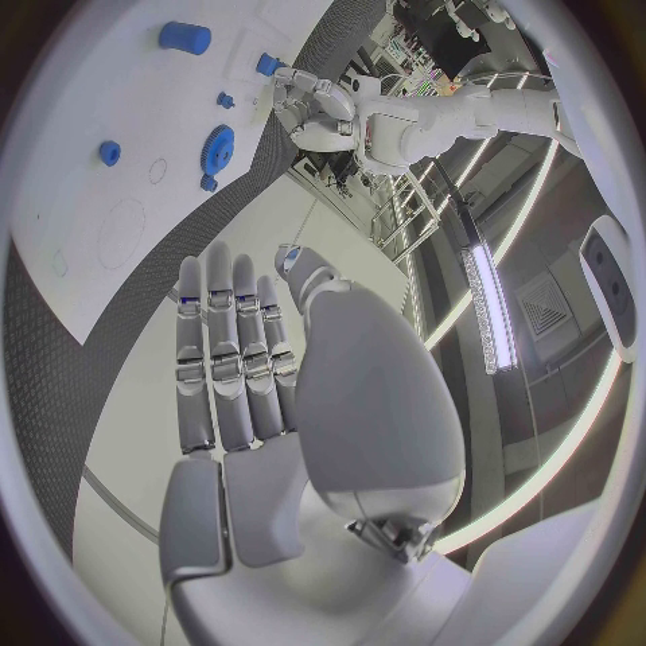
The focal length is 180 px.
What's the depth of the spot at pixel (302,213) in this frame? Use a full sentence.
The spot at pixel (302,213) lies at roughly 133 cm from the camera.

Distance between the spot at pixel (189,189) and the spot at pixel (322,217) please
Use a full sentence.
As the crow flies, the spot at pixel (189,189) to the spot at pixel (322,217) is 131 cm.

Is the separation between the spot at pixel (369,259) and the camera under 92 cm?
No

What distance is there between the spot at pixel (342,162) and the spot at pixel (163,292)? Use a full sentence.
As the crow flies, the spot at pixel (342,162) to the spot at pixel (163,292) is 182 cm.

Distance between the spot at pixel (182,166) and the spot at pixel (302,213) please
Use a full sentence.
A straight line from the spot at pixel (182,166) to the spot at pixel (302,213) would be 130 cm long.

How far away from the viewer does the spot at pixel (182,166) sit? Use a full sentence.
The image puts the spot at pixel (182,166) at a depth of 15 cm.

